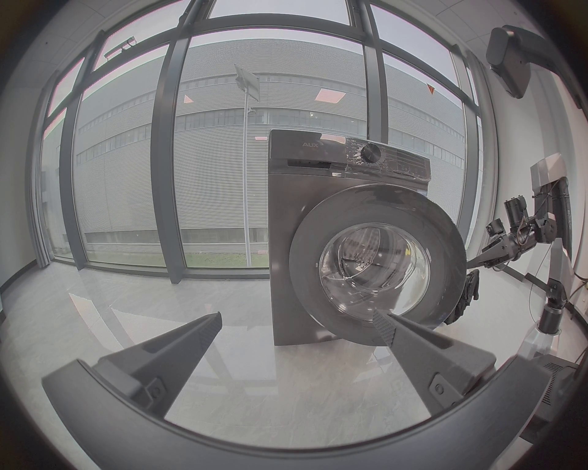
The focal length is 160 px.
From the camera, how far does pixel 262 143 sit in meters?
0.942

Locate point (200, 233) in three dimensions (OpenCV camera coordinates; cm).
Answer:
(-68.5, -1.2, 107.2)

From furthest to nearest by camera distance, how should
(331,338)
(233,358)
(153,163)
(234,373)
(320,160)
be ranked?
(153,163)
(331,338)
(233,358)
(234,373)
(320,160)

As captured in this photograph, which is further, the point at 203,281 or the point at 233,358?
the point at 203,281

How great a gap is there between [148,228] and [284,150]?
129.6 cm

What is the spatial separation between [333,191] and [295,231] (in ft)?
0.518

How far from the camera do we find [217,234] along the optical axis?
109.2 cm

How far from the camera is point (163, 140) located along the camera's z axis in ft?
2.452

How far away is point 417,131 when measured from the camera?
994 mm

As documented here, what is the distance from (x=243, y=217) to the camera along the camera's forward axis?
1080 millimetres

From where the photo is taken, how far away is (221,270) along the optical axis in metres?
1.158

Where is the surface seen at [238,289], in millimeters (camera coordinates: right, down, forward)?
(-376, 372, 1029)

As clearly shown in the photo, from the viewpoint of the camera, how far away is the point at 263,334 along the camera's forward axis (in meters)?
0.691

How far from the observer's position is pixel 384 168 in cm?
42.0

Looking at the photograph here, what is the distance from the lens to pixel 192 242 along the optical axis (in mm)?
1082

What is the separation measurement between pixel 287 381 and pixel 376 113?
1567mm

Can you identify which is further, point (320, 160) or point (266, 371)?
point (266, 371)

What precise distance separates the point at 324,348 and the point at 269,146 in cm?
80.7

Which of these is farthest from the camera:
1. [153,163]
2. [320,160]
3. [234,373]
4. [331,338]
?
[153,163]

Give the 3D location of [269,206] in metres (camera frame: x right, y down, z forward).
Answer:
(-0.067, -0.079, 0.430)

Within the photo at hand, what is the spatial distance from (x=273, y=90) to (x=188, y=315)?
4.909 feet

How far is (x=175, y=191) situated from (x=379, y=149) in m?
1.231
